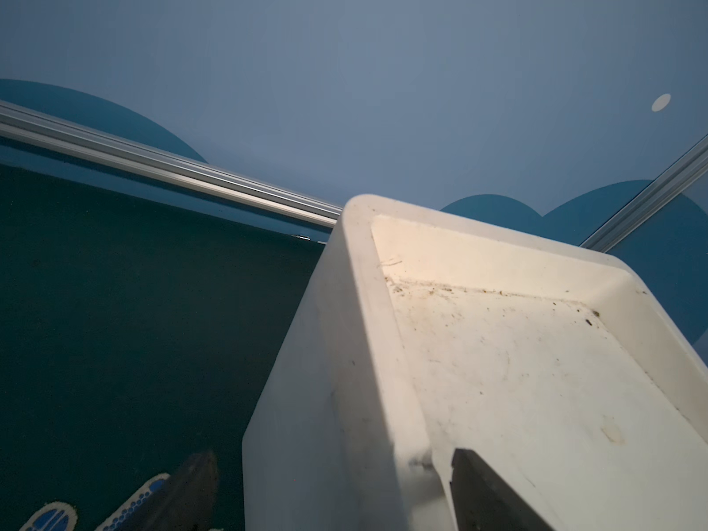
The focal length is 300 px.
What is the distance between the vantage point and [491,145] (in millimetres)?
540

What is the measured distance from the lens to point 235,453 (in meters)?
0.279

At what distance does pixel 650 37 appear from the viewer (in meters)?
0.461

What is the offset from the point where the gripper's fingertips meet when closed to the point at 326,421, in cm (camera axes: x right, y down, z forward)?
(-0.6, 1.0, 4.1)

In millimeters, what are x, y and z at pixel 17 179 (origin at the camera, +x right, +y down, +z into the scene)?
(-452, -109, 376)

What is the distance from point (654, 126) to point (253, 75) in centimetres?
65.6

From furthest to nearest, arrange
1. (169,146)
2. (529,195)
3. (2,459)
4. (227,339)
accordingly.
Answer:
1. (529,195)
2. (169,146)
3. (227,339)
4. (2,459)

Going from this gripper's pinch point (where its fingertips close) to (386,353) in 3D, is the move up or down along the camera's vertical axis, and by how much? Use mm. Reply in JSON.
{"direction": "up", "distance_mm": 26}

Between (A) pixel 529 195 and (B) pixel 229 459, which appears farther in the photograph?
(A) pixel 529 195

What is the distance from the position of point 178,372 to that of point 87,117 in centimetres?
36.3

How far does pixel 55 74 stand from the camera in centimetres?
36.3

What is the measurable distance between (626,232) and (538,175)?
0.265m

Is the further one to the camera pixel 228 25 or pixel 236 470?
pixel 228 25

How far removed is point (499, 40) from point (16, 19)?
57.7 cm

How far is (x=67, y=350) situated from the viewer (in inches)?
10.81

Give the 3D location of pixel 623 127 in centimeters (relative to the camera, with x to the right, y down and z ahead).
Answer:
(44.7, -21.4, 55.1)

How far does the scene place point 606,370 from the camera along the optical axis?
222 millimetres

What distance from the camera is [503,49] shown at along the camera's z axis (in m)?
0.442

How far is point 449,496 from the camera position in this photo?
4.69 inches

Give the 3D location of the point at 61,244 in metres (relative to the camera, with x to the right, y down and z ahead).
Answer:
(-0.362, -0.025, 0.344)

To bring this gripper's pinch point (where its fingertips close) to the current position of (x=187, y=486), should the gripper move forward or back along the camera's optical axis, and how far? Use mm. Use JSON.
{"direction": "back", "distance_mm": 21}

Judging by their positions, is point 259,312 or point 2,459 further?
point 259,312

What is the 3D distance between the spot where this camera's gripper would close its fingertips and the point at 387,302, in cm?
5.9

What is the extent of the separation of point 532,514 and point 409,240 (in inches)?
4.93

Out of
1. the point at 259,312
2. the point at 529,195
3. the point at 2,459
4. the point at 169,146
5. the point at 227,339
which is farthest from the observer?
the point at 529,195

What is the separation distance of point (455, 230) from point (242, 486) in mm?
284

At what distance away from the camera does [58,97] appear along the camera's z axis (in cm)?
37.9
